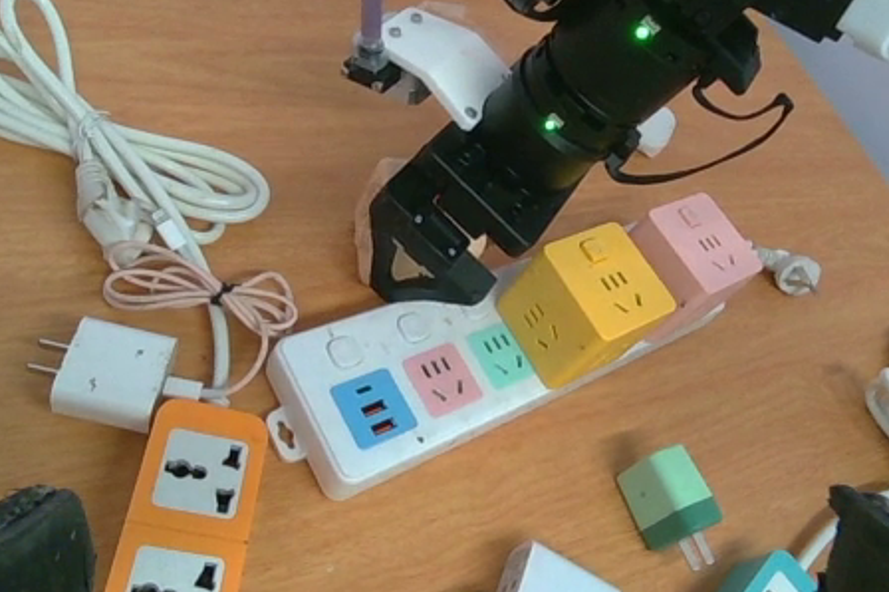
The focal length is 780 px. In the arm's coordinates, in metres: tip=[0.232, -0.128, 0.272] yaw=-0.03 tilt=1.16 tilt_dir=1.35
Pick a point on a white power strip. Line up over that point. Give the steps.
White power strip: pixel (383, 388)
Going straight down, the gripper lands: below the image
Error right in the image ≈ 0.065 m
Error up in the image ≈ 0.151 m
Image right, in the arm's axes = (cos(yaw), sin(yaw)) = (cos(-0.03), sin(-0.03)) = (1.000, -0.030)
Image up, in the arm's axes = (-sin(yaw), cos(yaw)) = (0.030, 1.000)
Move = error right × image right + error up × image up = 0.065 × (1.000, -0.030) + 0.151 × (0.030, 1.000) = (0.070, 0.149) m
Goal = tip + move = (0.232, -0.128) + (0.070, 0.149) = (0.302, 0.021) m
Distance to move = √(0.070² + 0.149²) = 0.165 m
Already lined up (within 0.02 m)? 0.165 ≥ 0.02, so no
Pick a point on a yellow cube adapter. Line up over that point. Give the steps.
Yellow cube adapter: pixel (586, 298)
Going straight down, the gripper lands: below the image
Error right in the image ≈ 0.147 m
Error up in the image ≈ 0.191 m
Image right, in the arm's axes = (cos(yaw), sin(yaw)) = (cos(-0.03), sin(-0.03)) = (1.000, -0.030)
Image up, in the arm's axes = (-sin(yaw), cos(yaw)) = (0.030, 1.000)
Move = error right × image right + error up × image up = 0.147 × (1.000, -0.030) + 0.191 × (0.030, 1.000) = (0.153, 0.187) m
Goal = tip + move = (0.232, -0.128) + (0.153, 0.187) = (0.385, 0.059) m
Distance to move = √(0.153² + 0.187²) = 0.242 m
Already lined up (within 0.02 m)? 0.242 ≥ 0.02, so no
